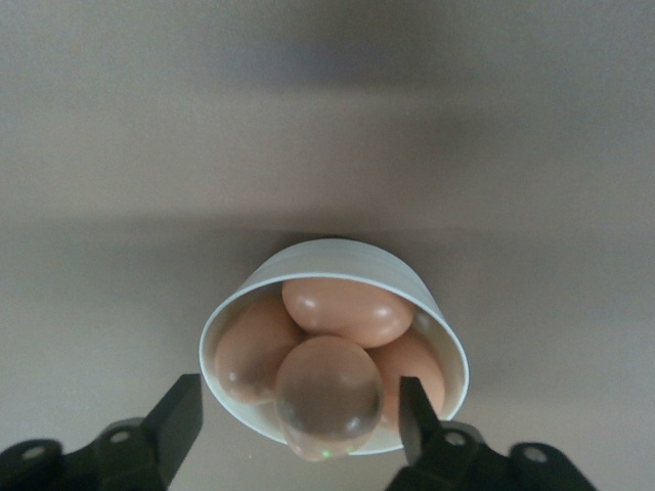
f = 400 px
What is the lateral distance, with direction, from the gripper tips to the topmost egg at pixel column 328, row 393 in meters? Format: JSON Count right as positive.
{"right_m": 0.010}
The topmost egg at pixel column 328, row 393 — depth in meters? Format: JSON
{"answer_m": 0.140}
